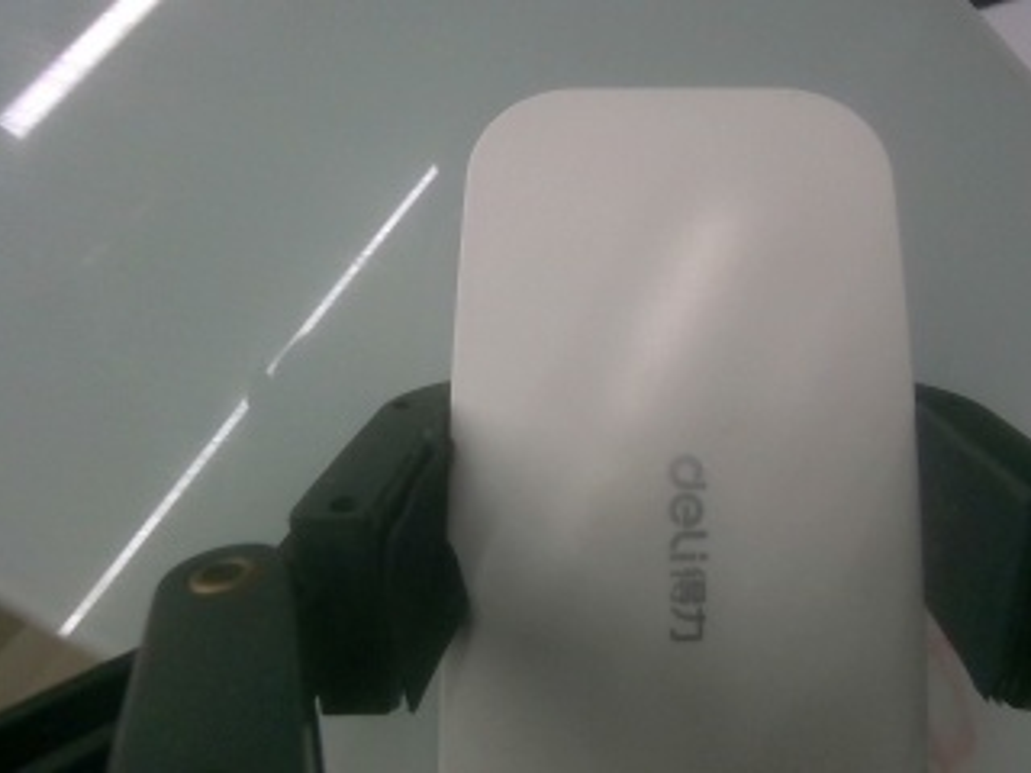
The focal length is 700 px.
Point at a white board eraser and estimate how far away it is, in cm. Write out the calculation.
Position in the image: (684, 510)
Opposite edges: (452, 431), (910, 431)
Span in pixels = 910 - 452 = 458 px
Real span ≈ 5.6 cm
Distance = focal length * real span / span in pixels = 700 * 5.6 / 458 = 8.6 cm
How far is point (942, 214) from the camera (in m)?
0.161
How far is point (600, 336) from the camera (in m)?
0.086
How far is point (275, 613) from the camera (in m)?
0.058
